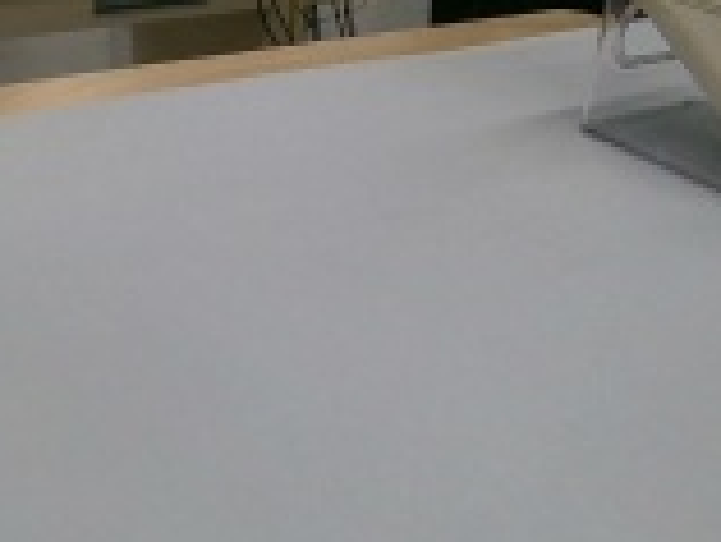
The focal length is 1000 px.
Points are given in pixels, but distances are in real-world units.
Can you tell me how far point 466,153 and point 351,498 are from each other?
0.791 feet

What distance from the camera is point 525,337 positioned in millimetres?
320

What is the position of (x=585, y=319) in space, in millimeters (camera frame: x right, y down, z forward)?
(72, 16, 336)

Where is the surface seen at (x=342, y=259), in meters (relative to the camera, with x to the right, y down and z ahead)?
(-0.007, -0.004, 0.352)

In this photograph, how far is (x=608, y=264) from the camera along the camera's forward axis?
1.219ft

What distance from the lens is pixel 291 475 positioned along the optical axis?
0.247m

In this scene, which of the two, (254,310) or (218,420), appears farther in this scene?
(254,310)

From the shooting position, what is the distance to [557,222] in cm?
39.9

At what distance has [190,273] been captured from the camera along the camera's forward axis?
13.02 inches

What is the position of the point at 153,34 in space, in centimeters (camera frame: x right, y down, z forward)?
(-40.1, -45.6, 189.3)

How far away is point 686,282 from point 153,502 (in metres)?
0.217

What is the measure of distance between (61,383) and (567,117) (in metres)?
0.322

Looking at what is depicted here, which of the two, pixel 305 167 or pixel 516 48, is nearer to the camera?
pixel 305 167

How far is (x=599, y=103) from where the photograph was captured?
19.14 inches

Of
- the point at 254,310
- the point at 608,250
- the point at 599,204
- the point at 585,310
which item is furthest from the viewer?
the point at 599,204

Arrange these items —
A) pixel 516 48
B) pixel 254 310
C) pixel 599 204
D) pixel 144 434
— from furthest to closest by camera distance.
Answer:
pixel 516 48
pixel 599 204
pixel 254 310
pixel 144 434

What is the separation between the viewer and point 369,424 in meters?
0.271

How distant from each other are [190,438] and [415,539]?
6.3cm

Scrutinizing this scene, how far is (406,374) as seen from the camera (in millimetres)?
294

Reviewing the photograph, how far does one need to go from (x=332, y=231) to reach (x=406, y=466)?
0.131 metres

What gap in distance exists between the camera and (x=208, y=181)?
1.302 feet

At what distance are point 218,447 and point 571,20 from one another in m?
0.535

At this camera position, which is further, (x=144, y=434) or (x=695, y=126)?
(x=695, y=126)
